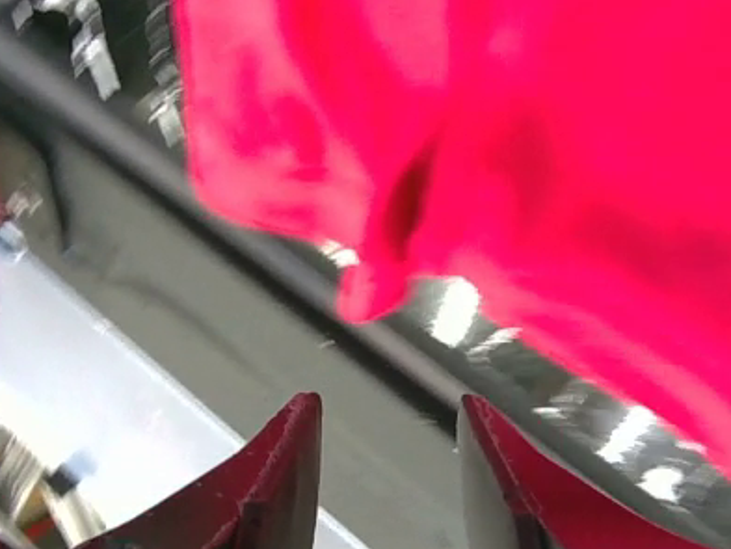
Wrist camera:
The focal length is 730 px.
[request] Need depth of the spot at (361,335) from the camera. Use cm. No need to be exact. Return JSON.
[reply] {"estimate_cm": 25}
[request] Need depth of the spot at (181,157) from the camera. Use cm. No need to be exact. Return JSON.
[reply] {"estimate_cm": 26}
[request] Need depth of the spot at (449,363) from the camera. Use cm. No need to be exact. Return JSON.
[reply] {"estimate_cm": 23}
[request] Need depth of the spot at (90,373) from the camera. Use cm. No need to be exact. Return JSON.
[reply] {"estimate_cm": 48}
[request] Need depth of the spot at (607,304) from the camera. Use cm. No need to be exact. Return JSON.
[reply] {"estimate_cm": 16}
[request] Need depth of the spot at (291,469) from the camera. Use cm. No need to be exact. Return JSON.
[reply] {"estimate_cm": 10}
